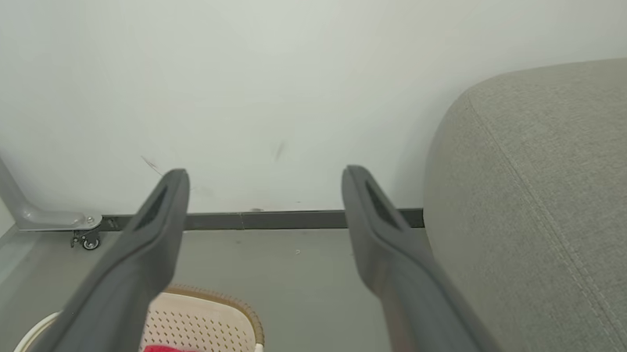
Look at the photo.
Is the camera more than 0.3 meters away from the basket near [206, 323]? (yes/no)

Yes

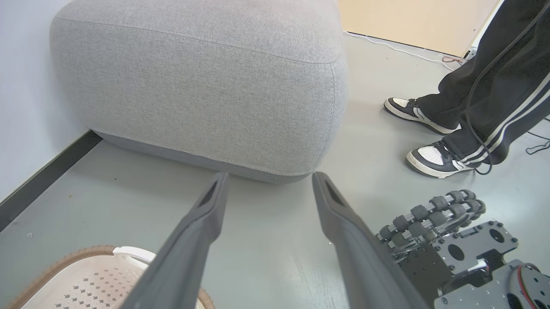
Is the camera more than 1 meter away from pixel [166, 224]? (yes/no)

No

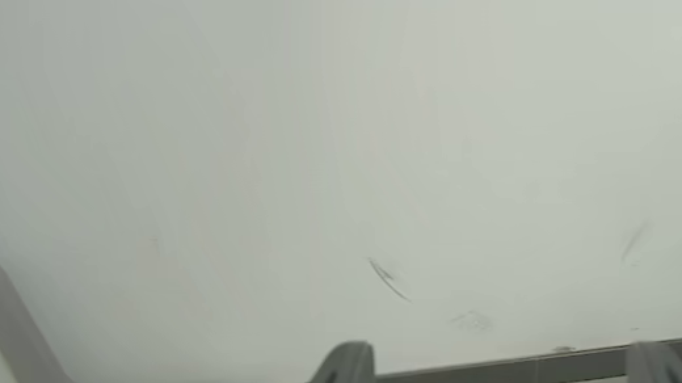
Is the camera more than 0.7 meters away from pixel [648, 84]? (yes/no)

No

